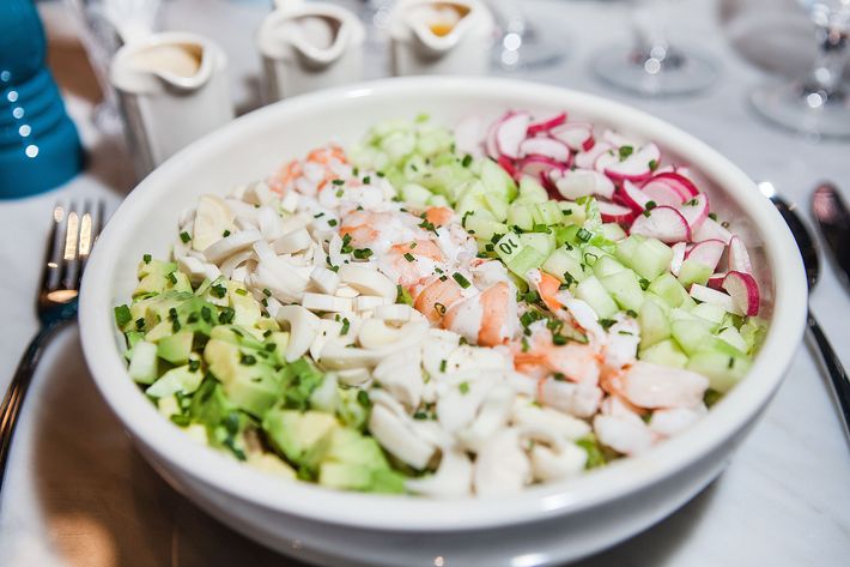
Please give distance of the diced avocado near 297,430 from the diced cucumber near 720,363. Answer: 153 mm.
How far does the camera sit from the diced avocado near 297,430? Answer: 406 mm.
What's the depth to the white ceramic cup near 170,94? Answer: 574 mm.
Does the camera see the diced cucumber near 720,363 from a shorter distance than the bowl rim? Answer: No.
